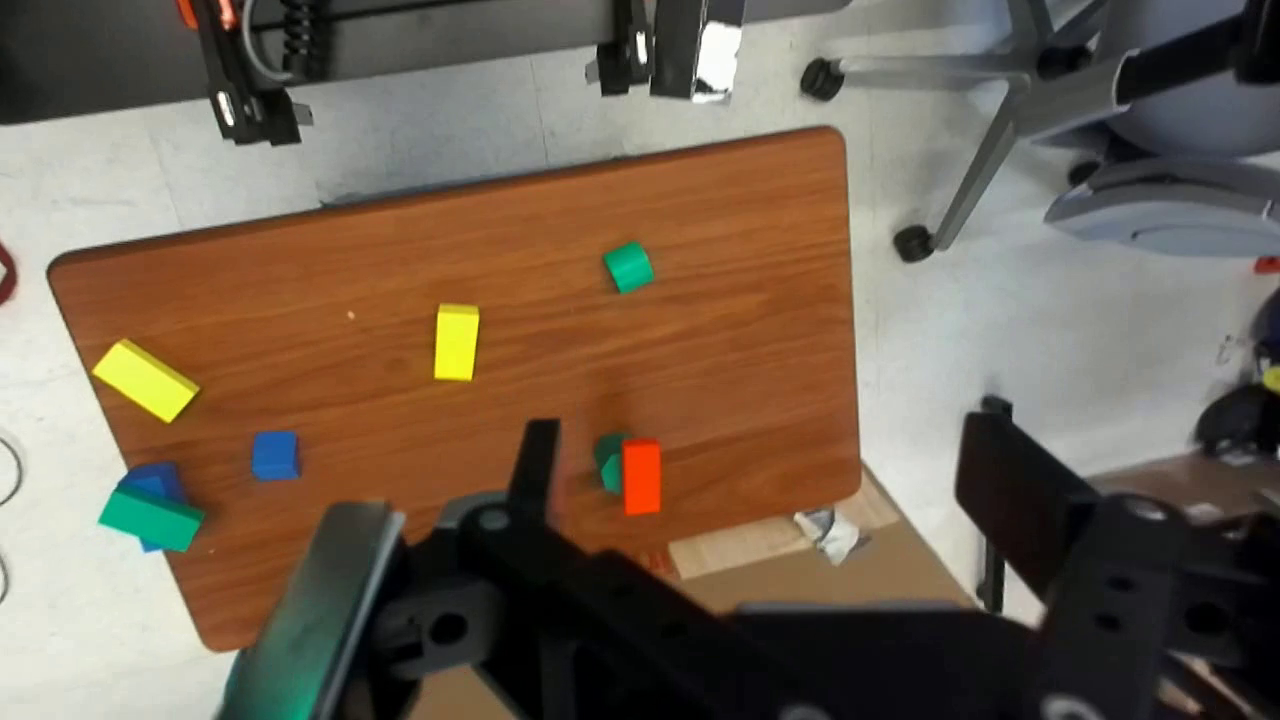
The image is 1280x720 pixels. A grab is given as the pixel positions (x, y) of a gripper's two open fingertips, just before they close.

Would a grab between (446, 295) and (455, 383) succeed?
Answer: Yes

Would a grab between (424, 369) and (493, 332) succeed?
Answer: Yes

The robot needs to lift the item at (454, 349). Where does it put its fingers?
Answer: [[424, 335], [489, 342]]

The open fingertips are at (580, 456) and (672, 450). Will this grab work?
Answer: Yes

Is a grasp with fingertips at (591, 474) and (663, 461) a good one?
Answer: Yes

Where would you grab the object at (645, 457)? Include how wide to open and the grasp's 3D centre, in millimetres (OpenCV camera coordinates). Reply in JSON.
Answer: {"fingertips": [[588, 466], [664, 459]], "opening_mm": 63, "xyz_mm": [-12, 82, 598]}

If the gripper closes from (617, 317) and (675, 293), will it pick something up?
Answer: No

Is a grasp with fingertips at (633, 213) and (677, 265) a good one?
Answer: No

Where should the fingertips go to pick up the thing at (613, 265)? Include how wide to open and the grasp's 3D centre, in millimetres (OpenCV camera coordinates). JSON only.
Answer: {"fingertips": [[598, 279], [656, 250]], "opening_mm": 50, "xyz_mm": [-11, -76, 571]}

